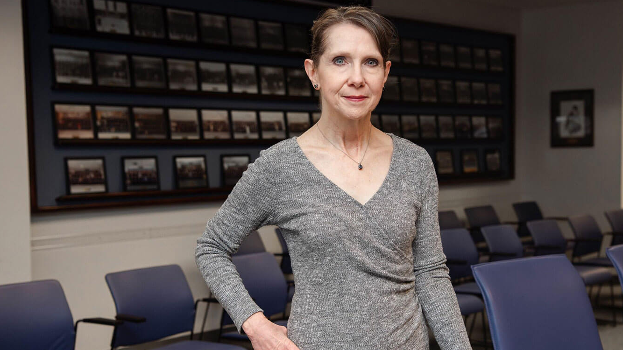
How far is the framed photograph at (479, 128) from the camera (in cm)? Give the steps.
Edges: (478, 116), (480, 138)
Real size: about 24.9 cm
Size in pixels = sqrt((480 - 478)^2 + (138 - 116)^2) = 22 px
Focal length: about 760 px
Depth = focal length * real size / size in pixels = 760 * 24.9 / 22 = 860.2 cm
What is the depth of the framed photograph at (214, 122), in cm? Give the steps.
Edges: (216, 109), (216, 139)
Real size: about 23.0 cm
Size in pixels = 139 - 109 = 30 px
Depth = focal length * real size / size in pixels = 760 * 23.0 / 30 = 582.7 cm
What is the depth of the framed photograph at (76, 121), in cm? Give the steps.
Edges: (55, 121), (93, 121)
Real size: about 25.3 cm
Size in pixels = 93 - 55 = 38 px
Depth = focal length * real size / size in pixels = 760 * 25.3 / 38 = 506.0 cm
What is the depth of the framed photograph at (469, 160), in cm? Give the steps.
Edges: (470, 149), (470, 173)
Real size: about 26.1 cm
Size in pixels = 173 - 149 = 24 px
Depth = focal length * real size / size in pixels = 760 * 26.1 / 24 = 826.5 cm
